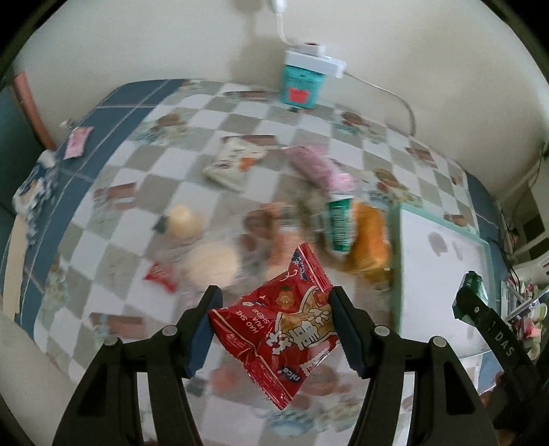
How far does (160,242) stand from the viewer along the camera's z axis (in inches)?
9.40

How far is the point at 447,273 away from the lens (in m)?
0.265

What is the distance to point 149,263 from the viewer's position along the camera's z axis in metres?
0.225

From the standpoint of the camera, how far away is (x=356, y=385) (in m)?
0.192

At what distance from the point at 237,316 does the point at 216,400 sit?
0.168 m

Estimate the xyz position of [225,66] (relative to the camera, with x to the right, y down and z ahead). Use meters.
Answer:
(-0.116, -0.414, 0.382)

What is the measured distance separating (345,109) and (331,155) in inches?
7.40

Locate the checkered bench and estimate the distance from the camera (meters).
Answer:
[113,219], 0.241 meters

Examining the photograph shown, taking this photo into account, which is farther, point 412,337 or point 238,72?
point 238,72

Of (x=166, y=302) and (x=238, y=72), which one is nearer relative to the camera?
(x=166, y=302)

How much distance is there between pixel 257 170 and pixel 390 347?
0.284 m

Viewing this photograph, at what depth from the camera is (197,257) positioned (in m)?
0.196

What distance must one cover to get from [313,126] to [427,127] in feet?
1.069

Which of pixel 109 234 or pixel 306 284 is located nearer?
pixel 306 284

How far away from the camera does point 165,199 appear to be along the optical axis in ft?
0.865

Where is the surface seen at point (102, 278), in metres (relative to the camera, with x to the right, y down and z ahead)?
(-0.225, 0.057, 0.206)

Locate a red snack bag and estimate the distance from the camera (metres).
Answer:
[284,329], 0.091 metres

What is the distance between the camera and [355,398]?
183 millimetres

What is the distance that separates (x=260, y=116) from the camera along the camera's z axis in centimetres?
35.9
